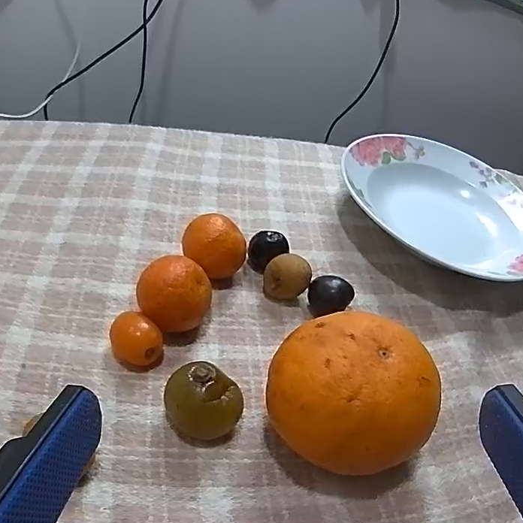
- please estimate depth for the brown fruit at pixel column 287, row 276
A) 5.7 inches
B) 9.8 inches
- B
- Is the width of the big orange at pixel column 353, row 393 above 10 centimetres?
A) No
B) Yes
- A
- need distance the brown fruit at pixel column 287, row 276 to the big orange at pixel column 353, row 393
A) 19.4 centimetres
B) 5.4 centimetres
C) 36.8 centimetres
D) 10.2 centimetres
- D
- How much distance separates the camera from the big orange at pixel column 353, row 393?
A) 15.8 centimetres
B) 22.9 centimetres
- A
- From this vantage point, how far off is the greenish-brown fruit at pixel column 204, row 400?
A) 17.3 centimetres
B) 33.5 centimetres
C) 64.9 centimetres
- A
